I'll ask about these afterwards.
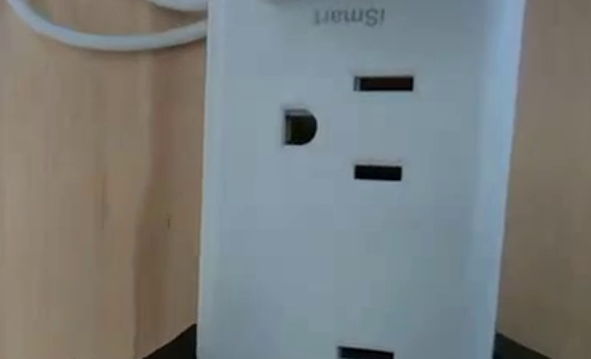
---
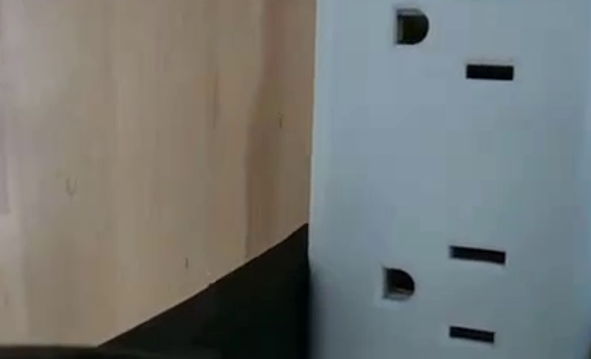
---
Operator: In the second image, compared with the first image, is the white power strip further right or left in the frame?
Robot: right
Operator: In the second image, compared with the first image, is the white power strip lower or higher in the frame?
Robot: higher
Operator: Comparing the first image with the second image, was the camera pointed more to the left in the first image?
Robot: no
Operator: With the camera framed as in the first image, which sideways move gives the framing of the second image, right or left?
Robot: left
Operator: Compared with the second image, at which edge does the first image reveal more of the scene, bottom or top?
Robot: top
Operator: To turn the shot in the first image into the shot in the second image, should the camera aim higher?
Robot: no
